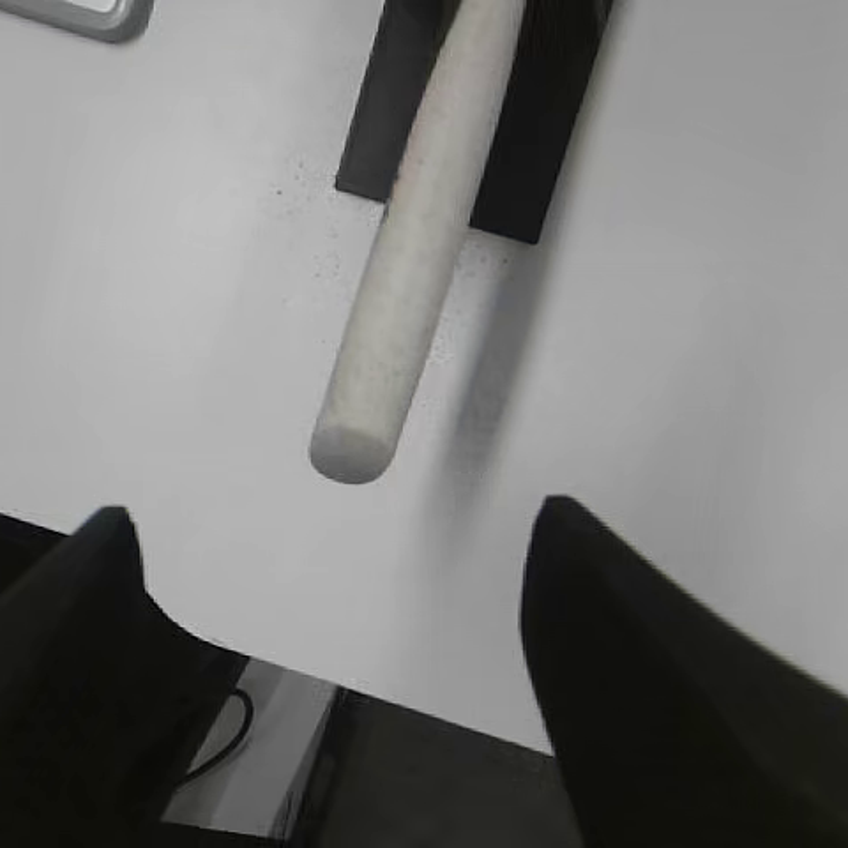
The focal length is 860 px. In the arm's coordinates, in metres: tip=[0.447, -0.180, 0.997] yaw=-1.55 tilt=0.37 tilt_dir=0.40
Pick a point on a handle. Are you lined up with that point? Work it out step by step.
Handle: at (386, 345)
Going straight down, the gripper lands at: (375, 479)
Gap right in the picture ≈ 0.004 m
Gap up in the picture ≈ 0.030 m
Picture right, in the arm's axes = (cos(yaw), sin(yaw)) = (cos(-1.55), sin(-1.55)) = (0.021, -1.000)
Picture up, in the arm's axes = (-sin(yaw), cos(yaw)) = (1.000, 0.021)
Move = gap right × picture right + gap up × picture up = 0.004 × (0.021, -1.000) + 0.030 × (1.000, 0.021) = (0.030, -0.003) m
Goal = tip + move = (0.447, -0.180) + (0.030, -0.003) = (0.477, -0.183) m
Length of the move = √(0.030² + (-0.003)²) = 0.030 m
Lined up (within 0.02 m)? 0.030 ≥ 0.02, so no
